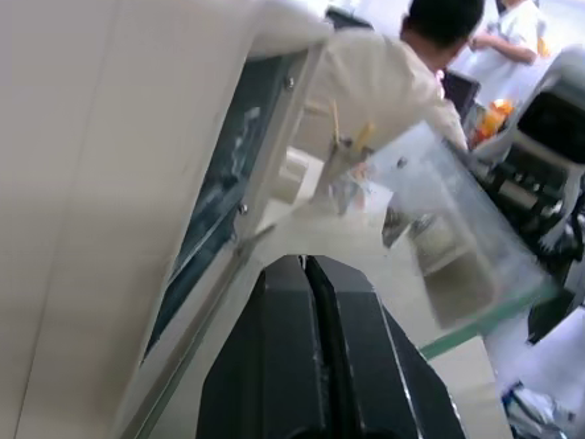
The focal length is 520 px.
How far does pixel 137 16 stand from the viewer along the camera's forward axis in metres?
0.092

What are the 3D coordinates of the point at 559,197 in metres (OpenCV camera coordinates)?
(0.143, -0.012, 0.282)

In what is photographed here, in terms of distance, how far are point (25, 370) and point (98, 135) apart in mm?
57

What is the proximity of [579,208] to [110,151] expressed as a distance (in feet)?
0.904

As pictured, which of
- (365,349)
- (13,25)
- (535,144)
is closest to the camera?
(365,349)

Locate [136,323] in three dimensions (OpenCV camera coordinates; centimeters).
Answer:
(-3.3, 2.2, 10.8)

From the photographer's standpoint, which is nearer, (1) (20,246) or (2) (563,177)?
(1) (20,246)

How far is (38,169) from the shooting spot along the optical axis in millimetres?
98

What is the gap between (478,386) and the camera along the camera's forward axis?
387 mm

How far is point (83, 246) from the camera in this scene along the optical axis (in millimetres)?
102

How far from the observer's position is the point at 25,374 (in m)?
0.112

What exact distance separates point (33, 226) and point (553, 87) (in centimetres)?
24.3

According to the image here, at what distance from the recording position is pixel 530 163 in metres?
0.282

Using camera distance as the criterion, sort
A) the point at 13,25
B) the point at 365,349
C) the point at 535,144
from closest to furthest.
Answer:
the point at 365,349 < the point at 13,25 < the point at 535,144

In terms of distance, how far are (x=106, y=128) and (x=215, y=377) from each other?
0.179 feet

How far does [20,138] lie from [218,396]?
66 millimetres

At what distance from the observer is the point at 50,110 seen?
0.095 metres

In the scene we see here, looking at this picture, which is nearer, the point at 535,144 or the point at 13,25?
the point at 13,25

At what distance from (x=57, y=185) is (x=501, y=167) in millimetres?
253

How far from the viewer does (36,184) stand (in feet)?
0.323

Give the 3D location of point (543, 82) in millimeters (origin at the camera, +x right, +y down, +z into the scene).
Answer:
(123, -67, 260)

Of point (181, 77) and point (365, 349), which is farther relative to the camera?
point (181, 77)

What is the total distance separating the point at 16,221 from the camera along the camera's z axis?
10.0 cm
